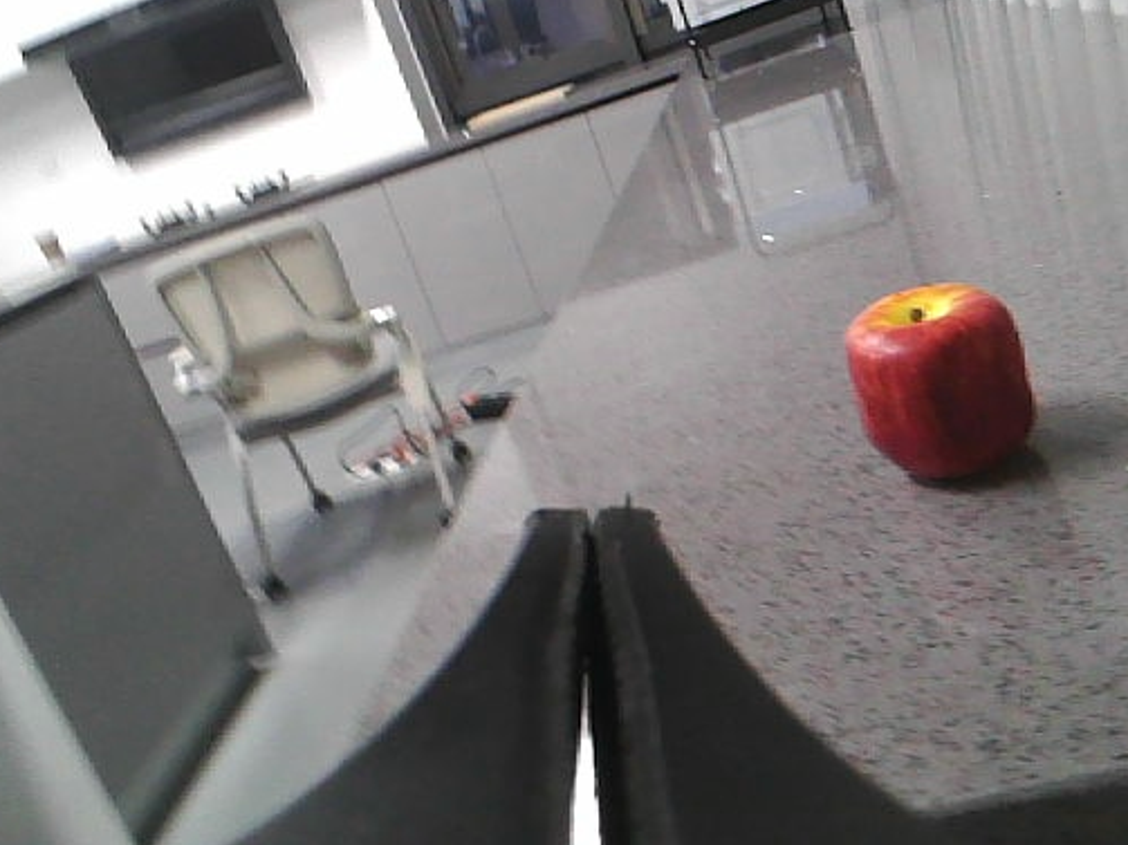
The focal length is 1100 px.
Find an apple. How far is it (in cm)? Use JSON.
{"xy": [936, 348], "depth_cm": 39.3}
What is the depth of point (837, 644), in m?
0.344
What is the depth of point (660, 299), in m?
0.846
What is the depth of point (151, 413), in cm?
235.3
